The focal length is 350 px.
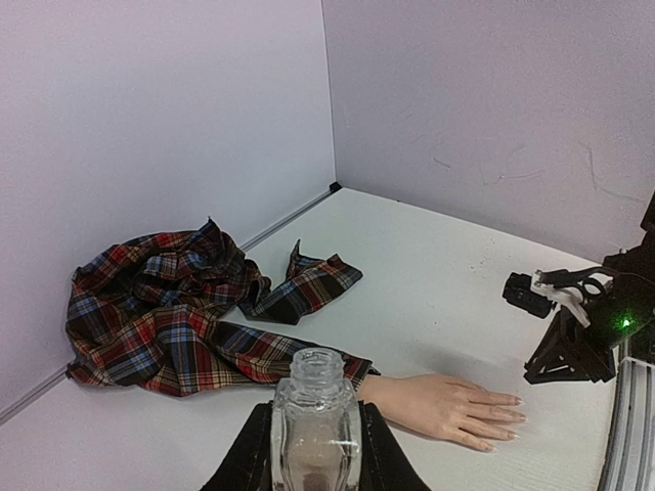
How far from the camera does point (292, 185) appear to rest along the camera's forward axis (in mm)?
828

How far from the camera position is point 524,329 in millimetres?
456

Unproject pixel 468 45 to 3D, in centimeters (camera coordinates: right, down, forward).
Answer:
(29.7, -38.5, 57.5)

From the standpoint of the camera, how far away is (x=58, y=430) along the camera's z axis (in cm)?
35.8

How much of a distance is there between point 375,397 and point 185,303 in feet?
1.001

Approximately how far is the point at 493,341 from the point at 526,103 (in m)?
0.449

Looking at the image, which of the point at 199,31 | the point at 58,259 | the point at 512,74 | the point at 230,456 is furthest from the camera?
the point at 512,74

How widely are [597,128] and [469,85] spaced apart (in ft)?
0.896

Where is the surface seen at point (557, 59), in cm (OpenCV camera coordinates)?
(43.8, -32.9, 47.7)

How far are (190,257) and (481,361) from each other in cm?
47.1

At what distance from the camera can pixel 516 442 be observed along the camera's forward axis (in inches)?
12.44

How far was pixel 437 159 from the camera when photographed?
2.438ft

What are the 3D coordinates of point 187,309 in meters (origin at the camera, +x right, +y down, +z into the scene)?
(-0.184, 0.099, 0.461)

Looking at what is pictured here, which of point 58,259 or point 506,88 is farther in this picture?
point 506,88

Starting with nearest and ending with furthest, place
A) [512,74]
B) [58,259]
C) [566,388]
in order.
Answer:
[566,388] → [58,259] → [512,74]

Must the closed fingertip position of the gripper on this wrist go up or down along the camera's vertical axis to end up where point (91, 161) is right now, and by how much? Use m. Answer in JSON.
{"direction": "up", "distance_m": 0.170}

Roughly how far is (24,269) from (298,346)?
0.424 meters

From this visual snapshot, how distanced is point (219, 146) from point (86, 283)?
1.133ft

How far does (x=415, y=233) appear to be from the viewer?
0.706 meters

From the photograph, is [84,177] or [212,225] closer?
[84,177]

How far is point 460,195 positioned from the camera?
2.453 ft

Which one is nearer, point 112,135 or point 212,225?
point 112,135

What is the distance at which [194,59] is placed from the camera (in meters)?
0.529

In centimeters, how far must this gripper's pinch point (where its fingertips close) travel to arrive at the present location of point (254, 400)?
36.7

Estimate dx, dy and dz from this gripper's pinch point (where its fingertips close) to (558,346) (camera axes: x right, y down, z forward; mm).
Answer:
(238, 55, 185)

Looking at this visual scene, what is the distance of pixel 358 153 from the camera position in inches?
34.73

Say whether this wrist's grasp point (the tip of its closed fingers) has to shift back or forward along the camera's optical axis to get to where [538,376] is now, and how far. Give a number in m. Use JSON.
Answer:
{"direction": "forward", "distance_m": 0.219}
